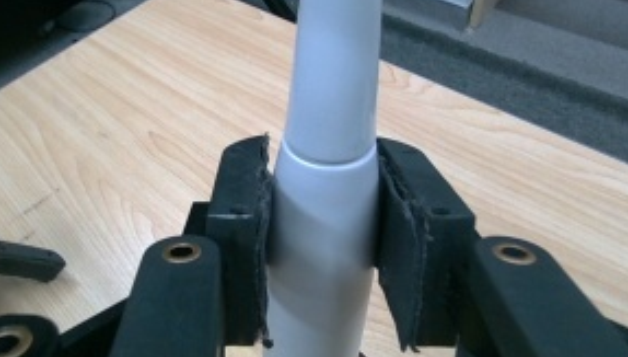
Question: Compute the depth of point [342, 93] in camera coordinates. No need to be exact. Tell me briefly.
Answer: It's 80 millimetres away.

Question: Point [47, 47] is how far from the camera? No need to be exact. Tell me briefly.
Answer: Estimated at 1400 millimetres.

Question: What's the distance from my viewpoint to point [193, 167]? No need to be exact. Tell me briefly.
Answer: About 346 millimetres from the camera.

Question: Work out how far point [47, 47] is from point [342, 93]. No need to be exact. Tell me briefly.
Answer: Approximately 1615 millimetres.

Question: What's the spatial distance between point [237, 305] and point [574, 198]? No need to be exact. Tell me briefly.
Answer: The distance is about 308 millimetres.

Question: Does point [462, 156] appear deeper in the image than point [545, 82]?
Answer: no

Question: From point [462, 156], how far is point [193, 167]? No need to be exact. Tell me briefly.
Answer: Straight line: 195 millimetres.

